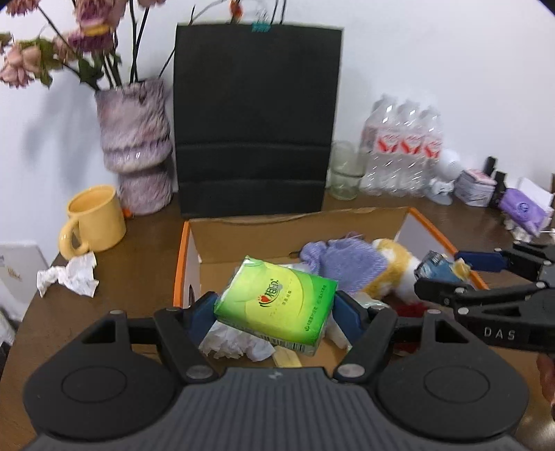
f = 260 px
Operator: Moving straight at a fixed speed, which of the green tissue pack or the vase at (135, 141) would take the camera more seconds to touch? Format: JSON
Robot: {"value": "the vase"}
Operator: To drag the green tissue pack away from the vase, should I pull it leftward in the picture? Format: JSON
Robot: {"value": "no"}
Operator: In a camera coordinate system whose z axis points into the scene, would the green tissue pack sit at a higher z than the vase? Format: JSON
Robot: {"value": "no"}
Operator: Which way would a fan aimed from the green tissue pack at the vase push the air, left or right as seen by the camera? Format: JSON
Robot: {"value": "left"}
Operator: If the camera rolled a full turn around its lens axis, which side of the image would the yellow mug be on, left or right? Format: JSON
Robot: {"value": "left"}
